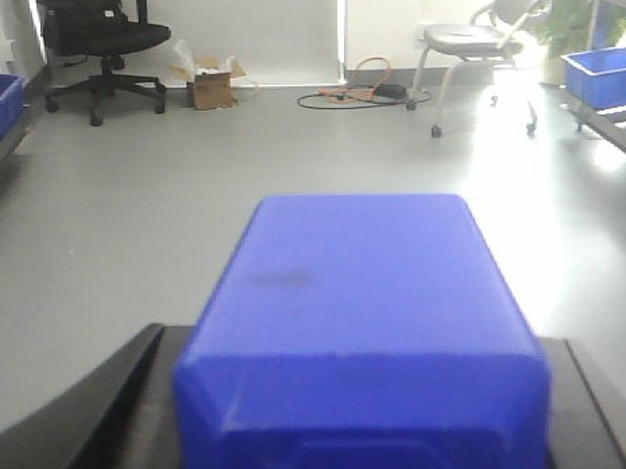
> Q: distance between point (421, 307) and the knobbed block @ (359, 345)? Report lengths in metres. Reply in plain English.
The knobbed block @ (359, 345) lies at a distance from point (421, 307) of about 0.012 m.
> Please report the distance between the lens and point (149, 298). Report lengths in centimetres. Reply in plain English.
The distance between the lens and point (149, 298) is 194.4 cm.
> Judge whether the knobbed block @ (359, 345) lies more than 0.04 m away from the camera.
Yes
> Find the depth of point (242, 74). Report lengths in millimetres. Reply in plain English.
The range from the camera to point (242, 74) is 3642 mm.
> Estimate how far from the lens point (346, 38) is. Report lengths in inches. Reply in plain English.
The distance from the camera to point (346, 38) is 143.7 in.
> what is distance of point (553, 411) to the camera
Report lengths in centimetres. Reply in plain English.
Point (553, 411) sits 8.9 cm from the camera.
